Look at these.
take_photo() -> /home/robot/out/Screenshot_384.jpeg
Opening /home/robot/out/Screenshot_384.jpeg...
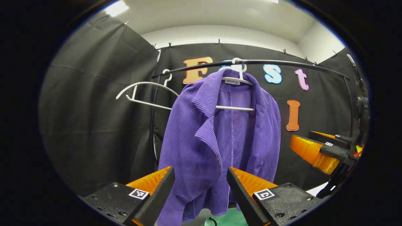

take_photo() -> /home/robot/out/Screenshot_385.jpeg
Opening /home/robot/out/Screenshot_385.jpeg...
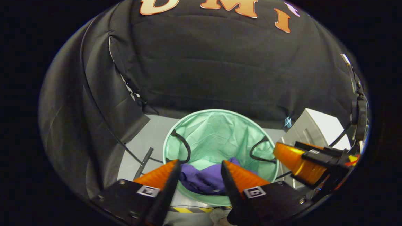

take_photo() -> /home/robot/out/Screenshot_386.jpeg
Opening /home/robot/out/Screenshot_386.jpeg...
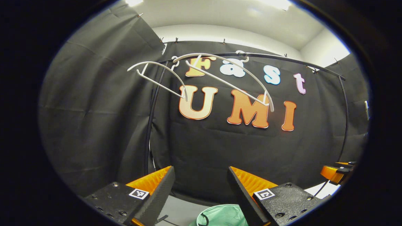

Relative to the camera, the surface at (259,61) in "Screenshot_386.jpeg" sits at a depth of 85.9 cm.
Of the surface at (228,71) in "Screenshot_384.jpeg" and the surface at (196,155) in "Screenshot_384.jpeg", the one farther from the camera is the surface at (228,71) in "Screenshot_384.jpeg".
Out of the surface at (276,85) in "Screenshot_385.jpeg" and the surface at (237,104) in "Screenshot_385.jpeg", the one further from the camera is the surface at (237,104) in "Screenshot_385.jpeg".
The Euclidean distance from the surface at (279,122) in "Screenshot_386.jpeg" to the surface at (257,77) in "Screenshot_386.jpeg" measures 47.3 cm.
